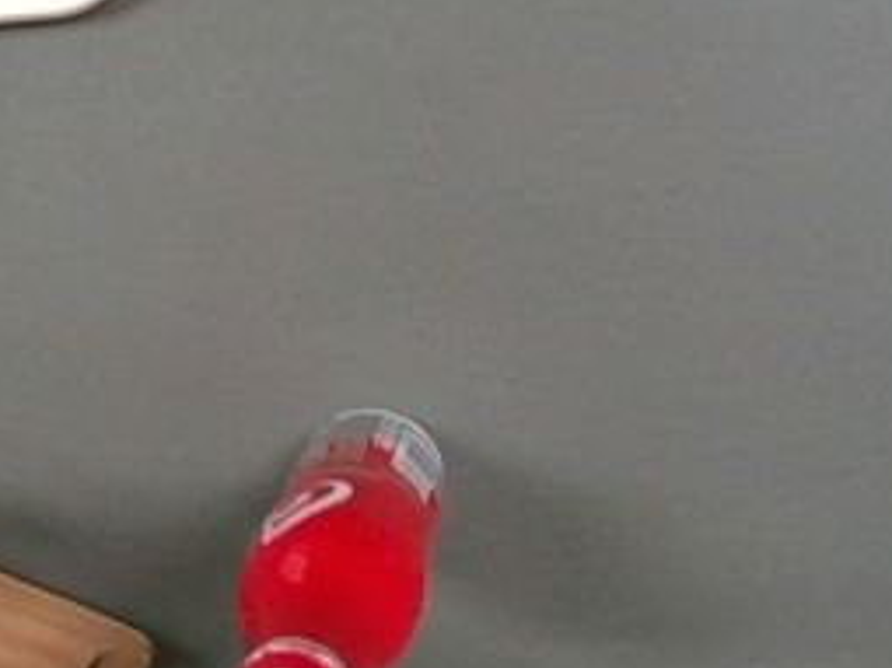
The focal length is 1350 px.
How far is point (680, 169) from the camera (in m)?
0.464
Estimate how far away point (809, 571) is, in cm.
49.7
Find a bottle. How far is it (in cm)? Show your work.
Location: (337, 561)
Edge pixels: (250, 557), (410, 637)
Apparent size = √((410 − 250)² + (637 − 557)²) = 179 px
Real size ≈ 4.9 cm
Distance from the camera = focal length × real size ÷ apparent size = 1350 × 4.9 ÷ 179 = 37.0 cm
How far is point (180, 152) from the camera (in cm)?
46.5
